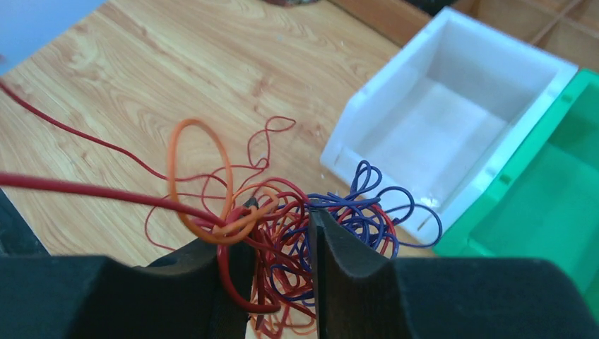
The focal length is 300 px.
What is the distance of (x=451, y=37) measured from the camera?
0.288 meters

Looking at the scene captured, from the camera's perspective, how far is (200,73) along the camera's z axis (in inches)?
15.26

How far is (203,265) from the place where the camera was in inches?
2.72

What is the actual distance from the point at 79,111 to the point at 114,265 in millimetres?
440

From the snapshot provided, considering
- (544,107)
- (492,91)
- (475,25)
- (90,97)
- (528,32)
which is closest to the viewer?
(544,107)

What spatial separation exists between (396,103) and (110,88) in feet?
1.178

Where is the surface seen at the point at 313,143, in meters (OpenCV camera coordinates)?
(0.018, -0.027, 0.327)

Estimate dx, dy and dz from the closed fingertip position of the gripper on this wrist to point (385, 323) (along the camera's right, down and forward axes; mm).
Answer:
(15, -3, -117)

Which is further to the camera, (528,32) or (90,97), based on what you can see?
(90,97)

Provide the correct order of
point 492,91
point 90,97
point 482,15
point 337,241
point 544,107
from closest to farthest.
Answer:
point 337,241 → point 544,107 → point 492,91 → point 482,15 → point 90,97

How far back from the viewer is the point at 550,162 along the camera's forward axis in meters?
0.287

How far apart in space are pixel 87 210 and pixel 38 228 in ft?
0.179

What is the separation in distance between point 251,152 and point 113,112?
0.192 meters

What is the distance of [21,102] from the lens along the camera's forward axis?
39.8 centimetres

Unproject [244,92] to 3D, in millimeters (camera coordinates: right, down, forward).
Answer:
(-64, -91, 367)

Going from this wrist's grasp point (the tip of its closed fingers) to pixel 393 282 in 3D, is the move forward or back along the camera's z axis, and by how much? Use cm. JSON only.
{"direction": "back", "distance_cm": 11.7}

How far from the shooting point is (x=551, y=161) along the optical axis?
28.7cm

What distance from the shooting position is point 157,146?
1.138 ft

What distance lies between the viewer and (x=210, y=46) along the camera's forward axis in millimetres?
405

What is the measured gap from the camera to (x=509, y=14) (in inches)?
13.04

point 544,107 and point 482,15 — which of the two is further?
point 482,15

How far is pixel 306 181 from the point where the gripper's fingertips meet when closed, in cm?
16.1

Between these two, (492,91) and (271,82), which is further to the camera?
(271,82)

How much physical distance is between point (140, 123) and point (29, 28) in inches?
10.62

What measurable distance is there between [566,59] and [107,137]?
1.705ft

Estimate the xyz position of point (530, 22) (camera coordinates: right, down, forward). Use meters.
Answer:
(0.249, -0.155, 0.321)

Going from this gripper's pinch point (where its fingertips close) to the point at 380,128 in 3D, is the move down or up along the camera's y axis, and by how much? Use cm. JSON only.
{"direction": "up", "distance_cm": 6.1}
